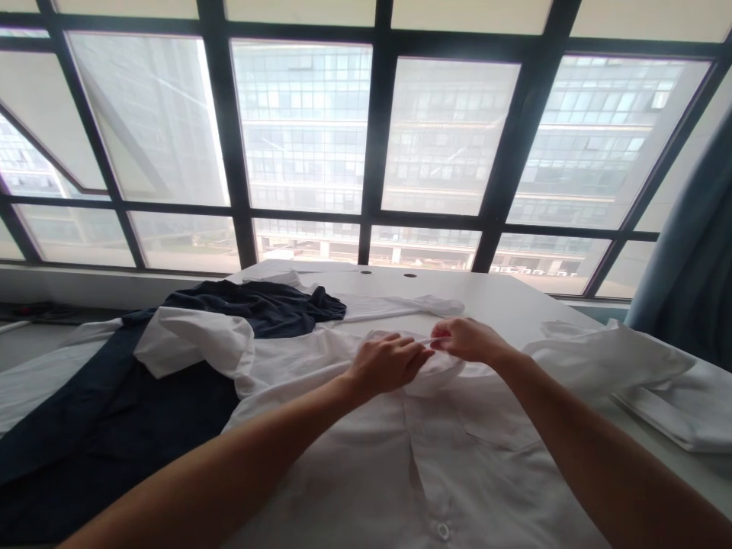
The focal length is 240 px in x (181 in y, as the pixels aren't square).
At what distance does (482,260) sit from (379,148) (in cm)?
111.5

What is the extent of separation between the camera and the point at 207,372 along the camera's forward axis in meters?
0.399

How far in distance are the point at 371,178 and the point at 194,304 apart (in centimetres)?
127.8

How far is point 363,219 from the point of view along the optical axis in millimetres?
1558

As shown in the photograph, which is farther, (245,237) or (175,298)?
(245,237)

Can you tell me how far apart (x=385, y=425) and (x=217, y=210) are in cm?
181.5

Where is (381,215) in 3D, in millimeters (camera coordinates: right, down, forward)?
(100, -489, 1528)

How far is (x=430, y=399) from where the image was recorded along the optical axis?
35.8 centimetres

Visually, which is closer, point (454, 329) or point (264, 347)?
point (454, 329)

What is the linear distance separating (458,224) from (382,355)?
4.716 ft

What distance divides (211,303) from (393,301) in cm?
48.7

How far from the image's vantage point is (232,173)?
1491 millimetres

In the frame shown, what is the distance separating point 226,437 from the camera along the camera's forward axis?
0.235 metres

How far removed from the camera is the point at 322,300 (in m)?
0.696

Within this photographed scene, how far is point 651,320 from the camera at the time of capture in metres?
1.521

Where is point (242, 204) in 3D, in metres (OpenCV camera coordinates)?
(-0.782, -0.592, 1.588)

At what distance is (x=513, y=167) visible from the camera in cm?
138.3

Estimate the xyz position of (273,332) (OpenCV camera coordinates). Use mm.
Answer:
(-206, 172, 550)

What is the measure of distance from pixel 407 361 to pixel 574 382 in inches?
12.26

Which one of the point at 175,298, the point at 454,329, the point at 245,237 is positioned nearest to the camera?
the point at 454,329

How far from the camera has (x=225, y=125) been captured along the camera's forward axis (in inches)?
53.66

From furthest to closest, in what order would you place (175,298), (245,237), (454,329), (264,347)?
1. (245,237)
2. (175,298)
3. (264,347)
4. (454,329)
